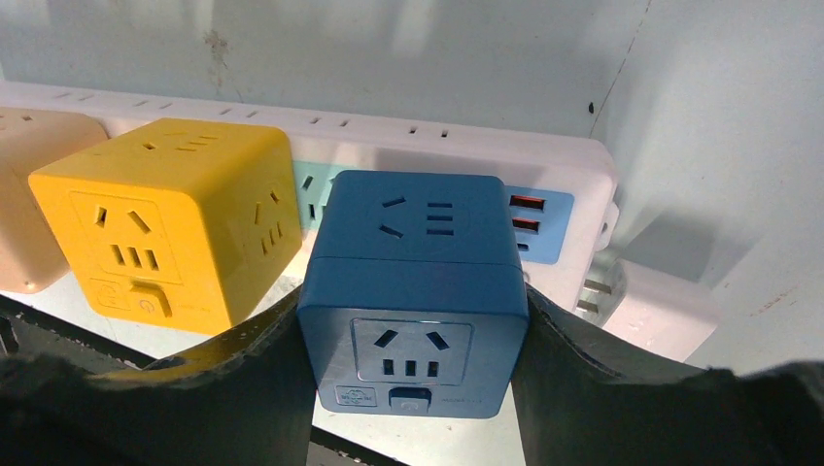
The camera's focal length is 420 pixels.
Question: Express the location of the blue cube plug relative to the camera as a 3D vector in millimetres, with the axes being x right, y up, z backward.
Answer: (0, -19, -98)

Question: Suppose the camera sits at the origin with axes x right, y up, z backward. Where, in millimetres, is the yellow adapter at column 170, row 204?
Answer: (-70, 8, -119)

Question: Please state where the power strip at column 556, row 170 is relative to the camera as three numbers (x, y, z) in millimetres, using axes x right, y up, z backward.
Answer: (51, 23, -152)

